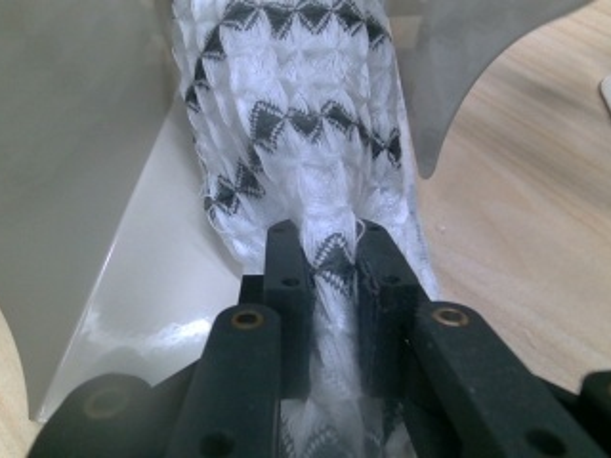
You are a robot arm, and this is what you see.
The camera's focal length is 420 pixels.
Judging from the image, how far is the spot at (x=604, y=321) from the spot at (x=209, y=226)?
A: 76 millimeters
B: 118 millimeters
B: 118 millimeters
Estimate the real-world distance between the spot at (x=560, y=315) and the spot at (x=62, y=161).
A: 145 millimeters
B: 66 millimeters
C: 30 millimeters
A: 145 millimeters
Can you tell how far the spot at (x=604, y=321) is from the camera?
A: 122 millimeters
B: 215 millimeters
A: 122 millimeters
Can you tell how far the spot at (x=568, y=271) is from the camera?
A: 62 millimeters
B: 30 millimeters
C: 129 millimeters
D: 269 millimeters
C: 129 millimeters
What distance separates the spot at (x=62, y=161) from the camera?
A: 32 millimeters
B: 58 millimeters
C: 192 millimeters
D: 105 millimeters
D: 105 millimeters
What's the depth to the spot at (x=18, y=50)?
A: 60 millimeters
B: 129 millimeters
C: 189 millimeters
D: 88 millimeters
D: 88 millimeters
